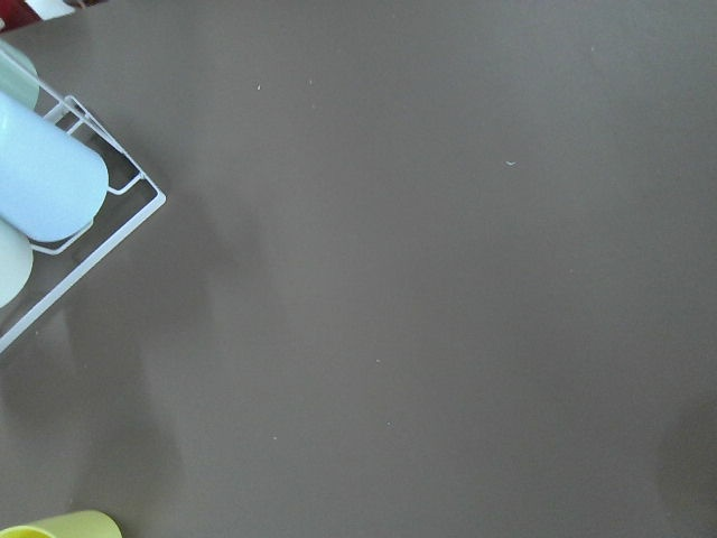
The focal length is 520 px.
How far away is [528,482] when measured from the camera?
0.394 m

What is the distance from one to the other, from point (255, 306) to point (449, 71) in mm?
256

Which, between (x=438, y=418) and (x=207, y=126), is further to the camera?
(x=207, y=126)

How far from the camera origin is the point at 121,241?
43.2 cm

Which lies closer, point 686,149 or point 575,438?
point 575,438

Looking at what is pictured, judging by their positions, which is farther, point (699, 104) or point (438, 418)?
point (699, 104)

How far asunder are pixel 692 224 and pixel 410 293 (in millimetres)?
233

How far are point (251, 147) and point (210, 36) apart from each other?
0.109 meters

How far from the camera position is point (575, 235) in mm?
420

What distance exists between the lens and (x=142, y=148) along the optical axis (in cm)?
44.2

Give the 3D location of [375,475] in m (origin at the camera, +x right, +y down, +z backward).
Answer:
(0.013, 0.156, -0.398)

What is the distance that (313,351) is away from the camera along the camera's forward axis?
0.413m

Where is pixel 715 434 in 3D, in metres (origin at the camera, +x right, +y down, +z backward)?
(0.271, 0.124, -0.394)

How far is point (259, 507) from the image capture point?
39.8cm

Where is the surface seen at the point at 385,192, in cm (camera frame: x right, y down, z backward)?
(2.2, -6.6, -43.0)

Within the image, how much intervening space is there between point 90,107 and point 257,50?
152 mm

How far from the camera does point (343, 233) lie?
16.78 inches

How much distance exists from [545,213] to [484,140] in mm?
78

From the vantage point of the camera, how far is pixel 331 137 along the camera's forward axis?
0.438 metres

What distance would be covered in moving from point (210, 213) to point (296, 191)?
0.074 m

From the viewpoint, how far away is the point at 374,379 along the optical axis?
40.9cm
